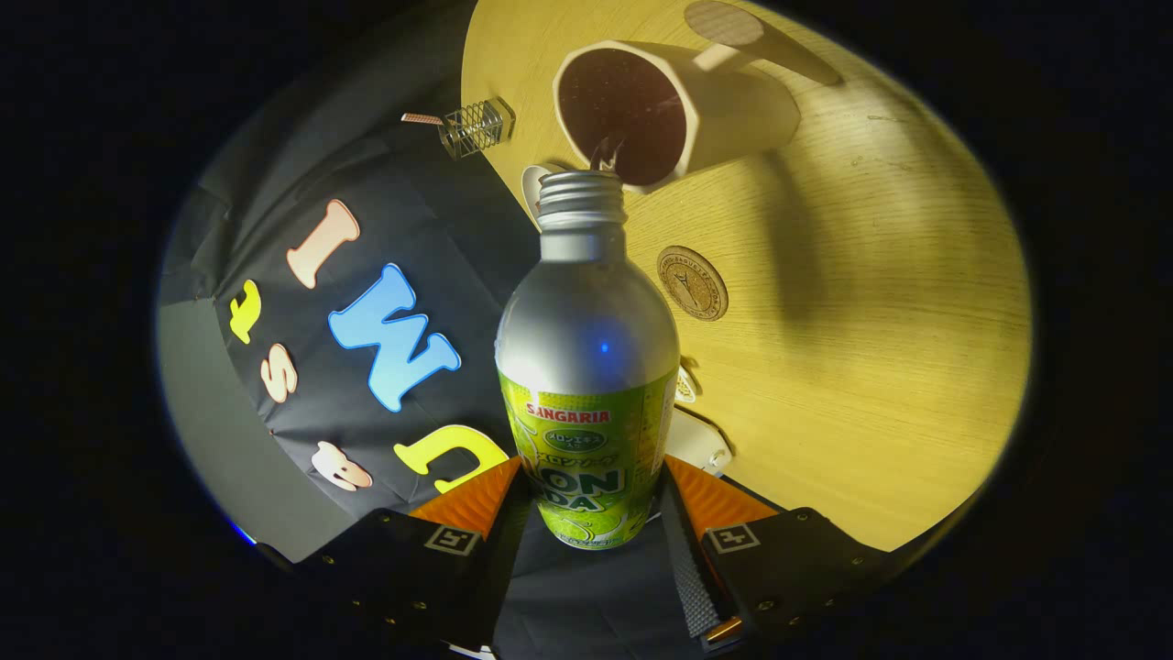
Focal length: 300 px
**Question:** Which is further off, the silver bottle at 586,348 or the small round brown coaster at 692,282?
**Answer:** The small round brown coaster is deeper.

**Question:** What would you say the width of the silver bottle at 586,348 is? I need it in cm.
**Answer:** It's about 5.8 centimetres across.

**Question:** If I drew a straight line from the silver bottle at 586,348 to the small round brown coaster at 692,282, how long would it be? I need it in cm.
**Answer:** Best guess: 27.2 centimetres.

